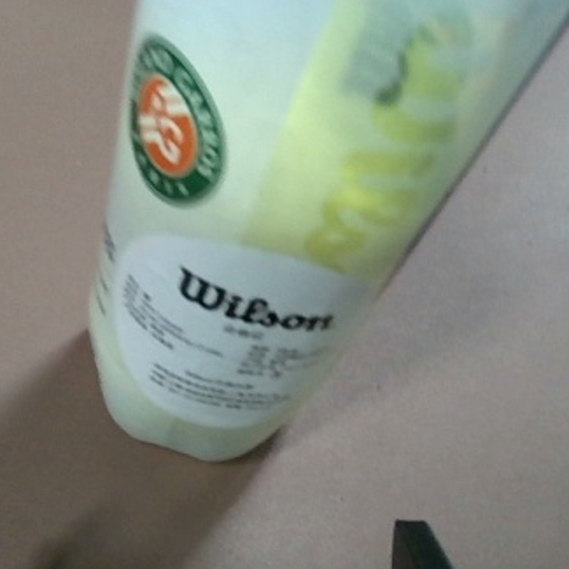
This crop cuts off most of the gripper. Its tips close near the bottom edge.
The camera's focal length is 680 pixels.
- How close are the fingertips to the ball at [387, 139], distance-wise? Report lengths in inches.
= 4.3
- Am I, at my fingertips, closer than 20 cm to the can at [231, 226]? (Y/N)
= Y
